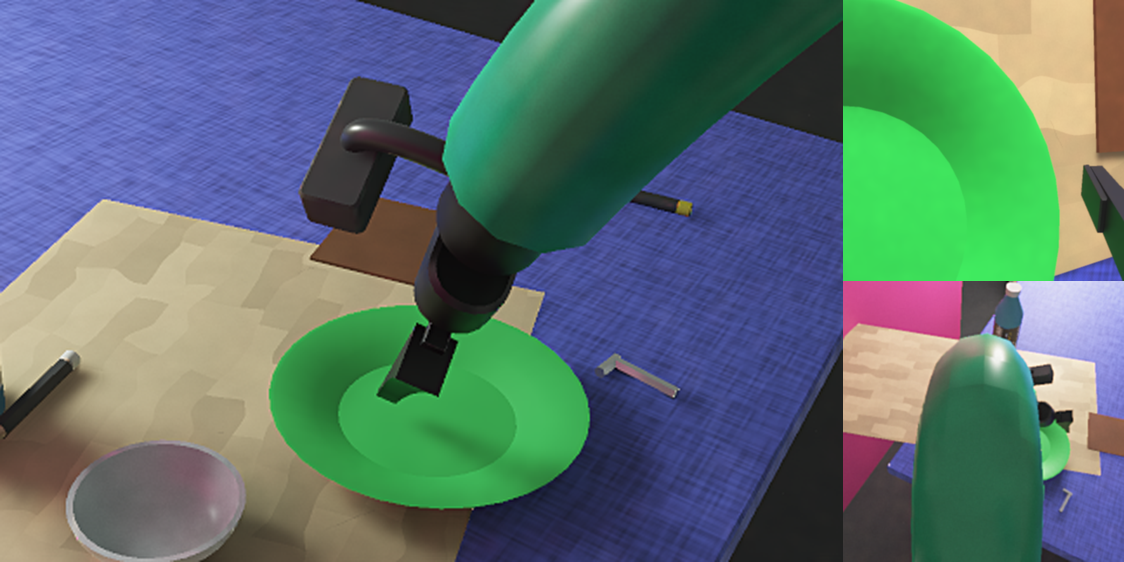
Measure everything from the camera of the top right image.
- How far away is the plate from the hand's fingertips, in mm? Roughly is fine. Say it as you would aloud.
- thirty-three millimetres
